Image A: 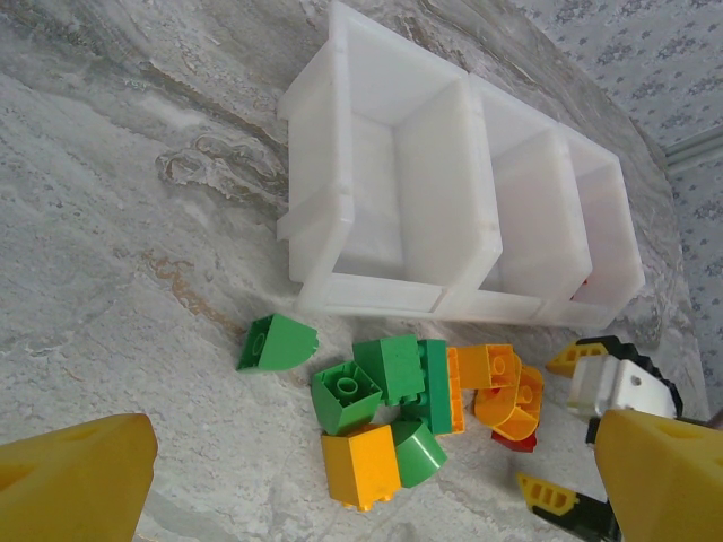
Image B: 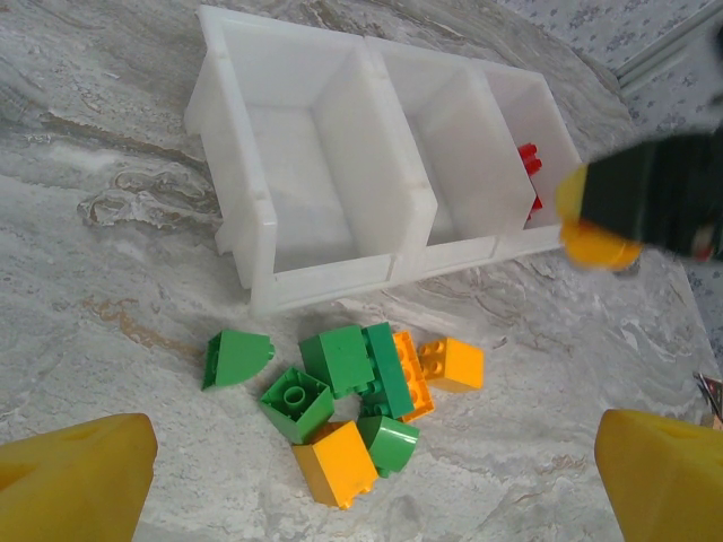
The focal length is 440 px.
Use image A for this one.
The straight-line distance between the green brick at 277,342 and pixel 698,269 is 33.4in.
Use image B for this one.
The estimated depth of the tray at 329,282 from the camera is 11.3in.
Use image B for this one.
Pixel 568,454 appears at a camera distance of 16.3in.
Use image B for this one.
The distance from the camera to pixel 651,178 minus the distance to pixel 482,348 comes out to -6.6in.
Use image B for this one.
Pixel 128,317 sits 10.0in from the camera.
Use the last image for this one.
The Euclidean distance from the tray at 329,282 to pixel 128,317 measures 4.7in.
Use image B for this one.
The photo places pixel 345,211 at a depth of 14.2in.
